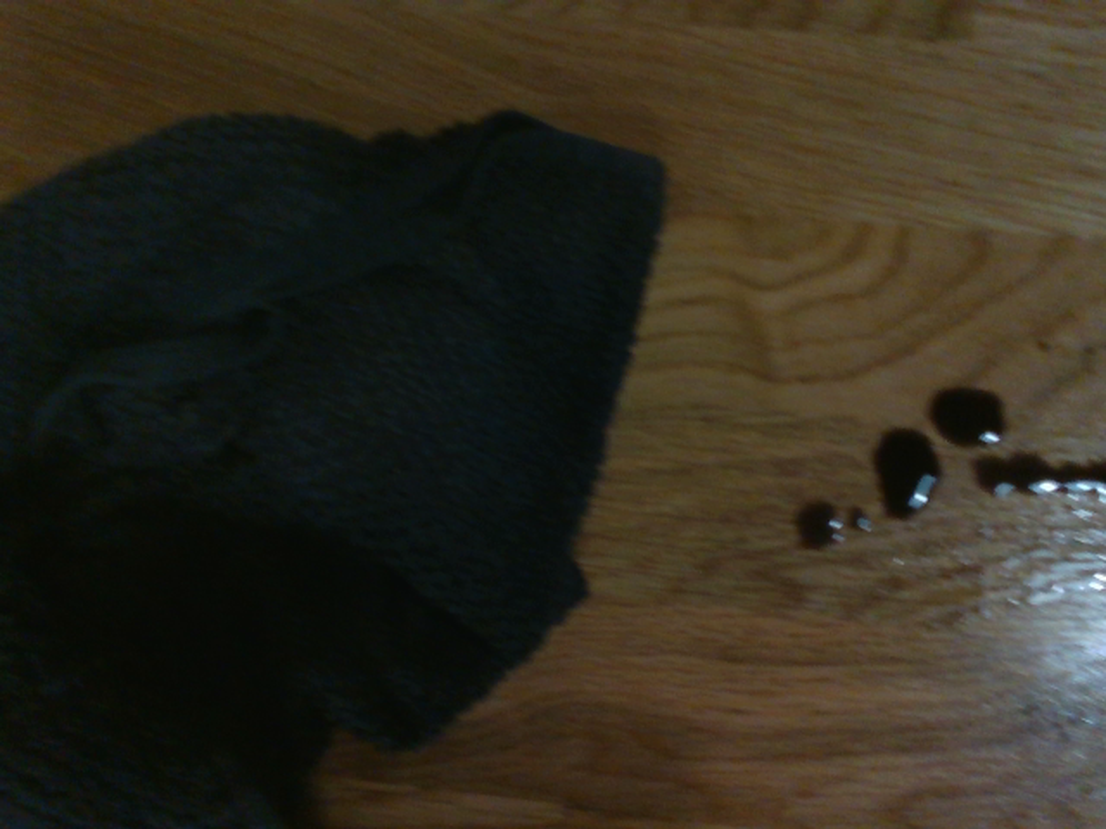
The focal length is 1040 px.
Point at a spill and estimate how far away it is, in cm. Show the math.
Pixel: (908, 468)
Opposite edges: (899, 429), (916, 510)
Span in the image = √((916 - 899)² + (510 - 429)²) = 83 px
Physical span ≈ 2.0 cm
Distance from the camera = focal length × physical span / span in the image = 1040 × 2.0 / 83 = 25.1 cm
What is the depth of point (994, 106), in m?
0.268
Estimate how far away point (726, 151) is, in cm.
27.1
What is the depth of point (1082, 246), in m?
0.262
